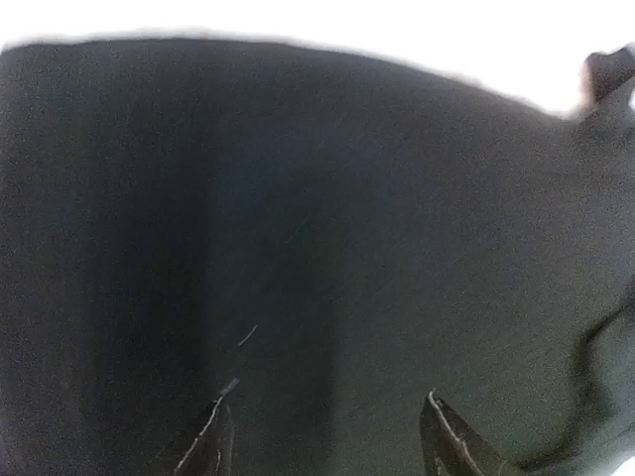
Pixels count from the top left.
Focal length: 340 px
deeper object, the point at (224, 440) vs the point at (132, 174):
the point at (132, 174)
camera depth of the point at (528, 124):
19.0 cm
distance from camera to the point at (310, 413):
14.8 cm
shallower of the point at (453, 280) and the point at (124, 441):
the point at (124, 441)
range to the point at (403, 21):
16.4 cm
true distance the point at (310, 413) to the point at (528, 124):
22.3 cm
the point at (224, 440) distance from the point at (124, 441):
8.6 cm
